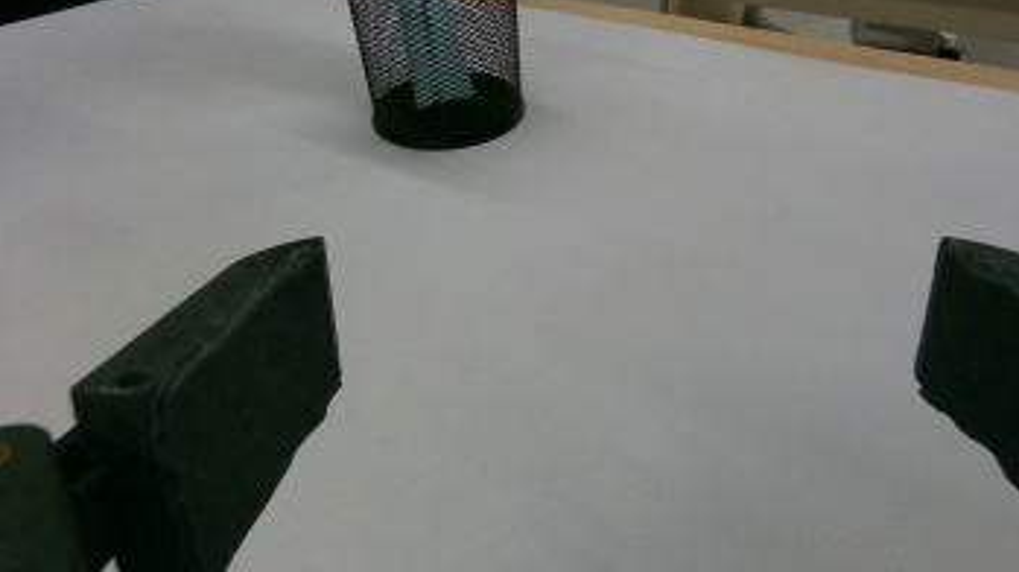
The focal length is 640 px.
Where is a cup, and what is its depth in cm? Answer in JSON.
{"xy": [439, 27], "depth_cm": 28.6}
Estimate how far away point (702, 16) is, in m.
1.686
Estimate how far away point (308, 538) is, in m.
0.160
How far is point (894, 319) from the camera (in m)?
0.216
